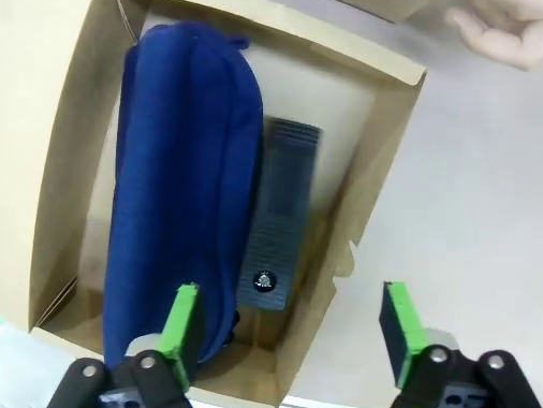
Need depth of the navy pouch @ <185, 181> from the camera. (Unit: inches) 8.8
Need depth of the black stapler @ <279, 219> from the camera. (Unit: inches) 9.9
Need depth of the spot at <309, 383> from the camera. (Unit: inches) 13.1
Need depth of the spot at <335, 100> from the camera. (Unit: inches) 10.8
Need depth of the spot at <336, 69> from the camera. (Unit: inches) 10.6
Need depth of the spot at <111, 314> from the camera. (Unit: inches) 7.9
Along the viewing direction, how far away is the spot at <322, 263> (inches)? 10.5
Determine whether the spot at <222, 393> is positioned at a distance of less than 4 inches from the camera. Nope.
